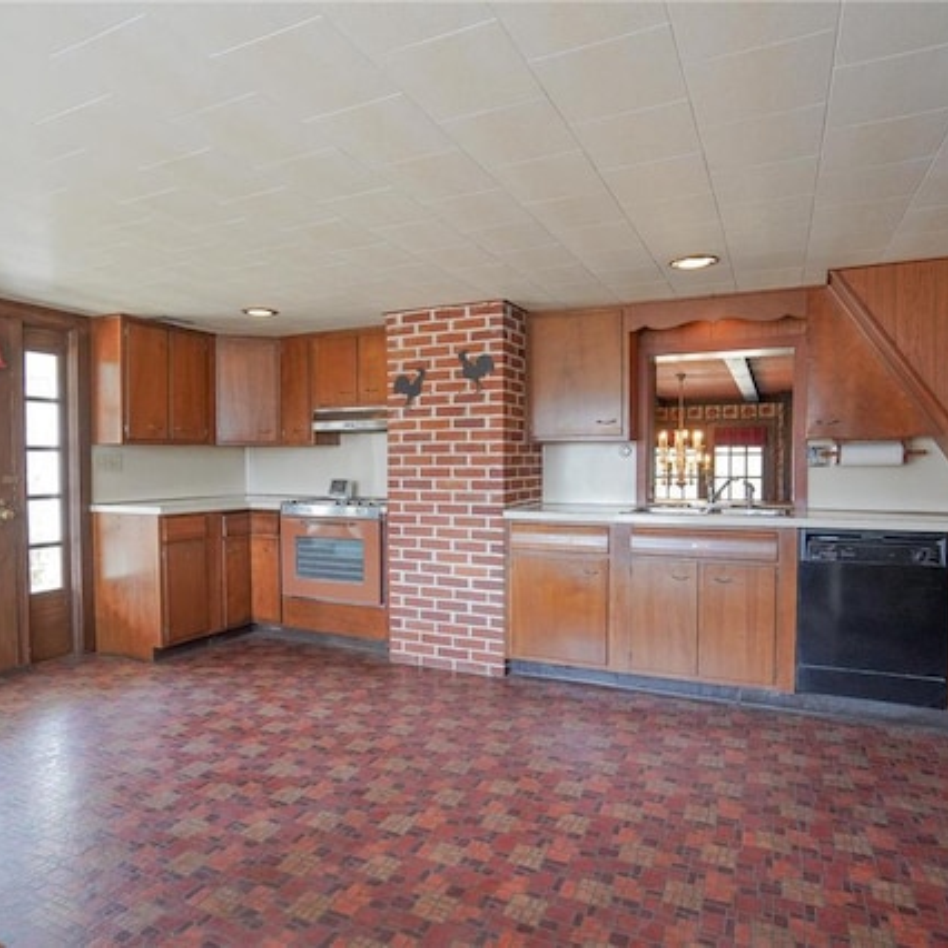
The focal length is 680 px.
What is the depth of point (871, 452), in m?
3.729
